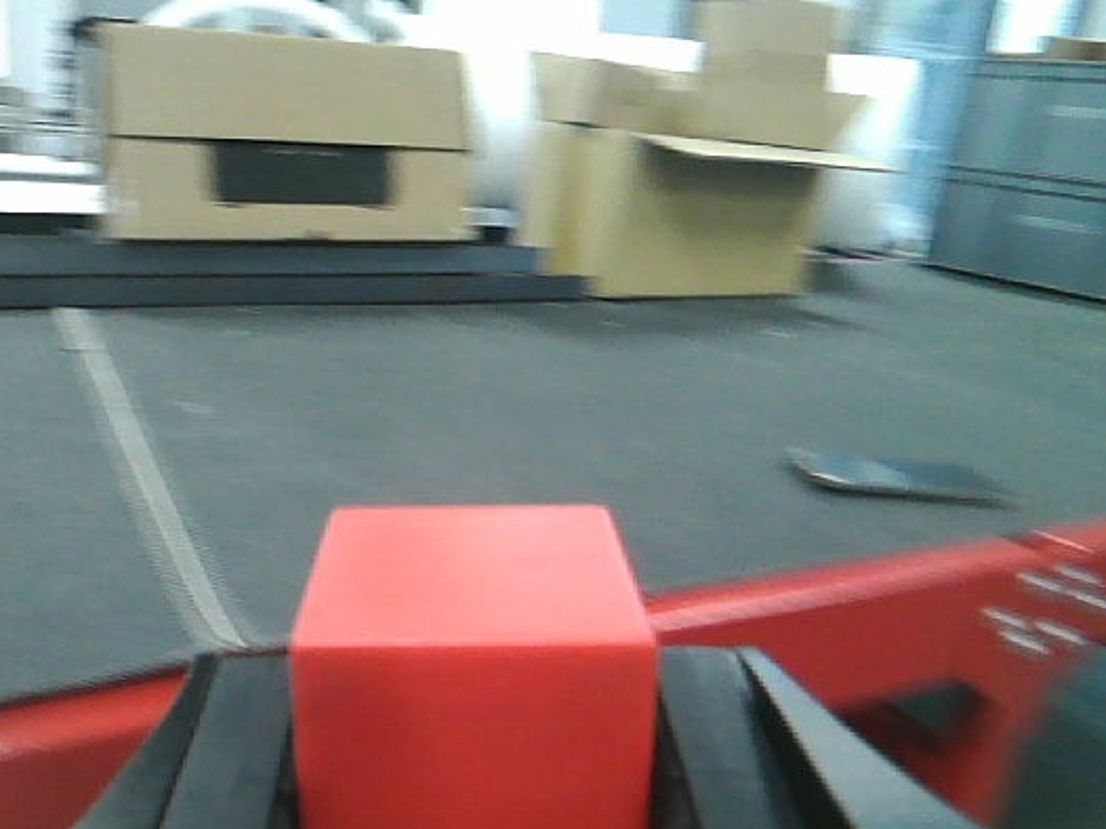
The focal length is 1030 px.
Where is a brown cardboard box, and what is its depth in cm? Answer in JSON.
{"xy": [240, 135], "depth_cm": 136.2}
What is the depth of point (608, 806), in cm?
9.9
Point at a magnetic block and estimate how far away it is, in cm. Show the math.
Position in the image: (474, 663)
Edge pixels: (295, 722), (652, 722)
Size in pixels = 652 - 295 = 357 px
Real size: about 3.3 cm
Depth = focal length * real size / size in pixels = 1030 * 3.3 / 357 = 9.5 cm
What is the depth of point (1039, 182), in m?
2.139
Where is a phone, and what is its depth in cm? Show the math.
Position in the image: (837, 472)
Edge pixels: (794, 467), (1001, 487)
Size in pixels = sqrt((1001 - 794)^2 + (487 - 467)^2) = 208 px
Real size: about 18.5 cm
Depth = focal length * real size / size in pixels = 1030 * 18.5 / 208 = 91.6 cm
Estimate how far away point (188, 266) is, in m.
1.425
